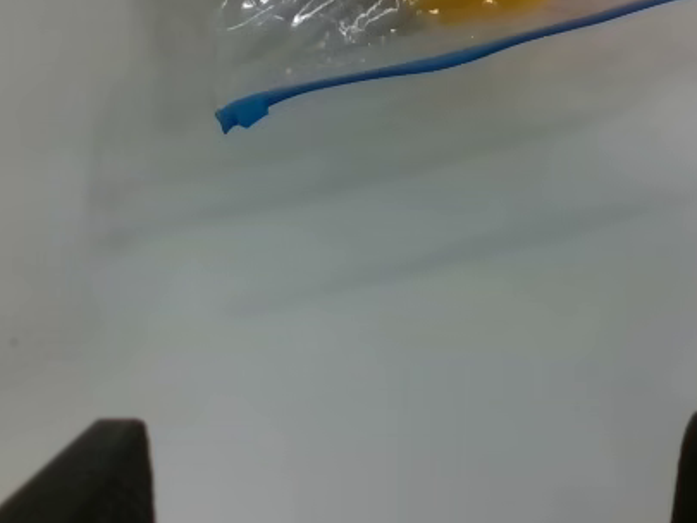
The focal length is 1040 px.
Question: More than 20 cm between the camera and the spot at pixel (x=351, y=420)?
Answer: yes

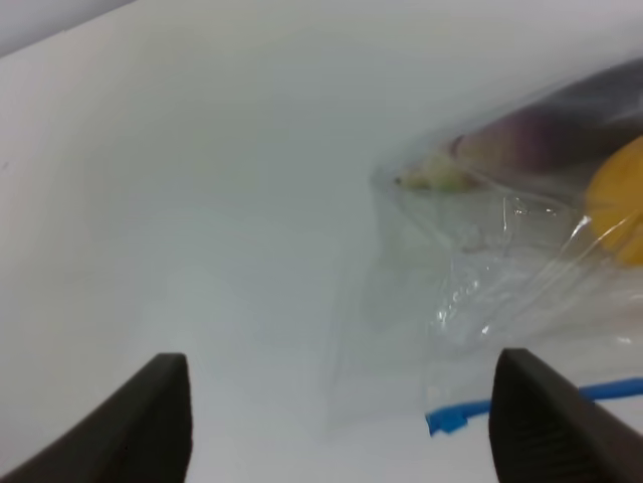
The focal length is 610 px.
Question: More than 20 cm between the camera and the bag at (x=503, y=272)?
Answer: yes

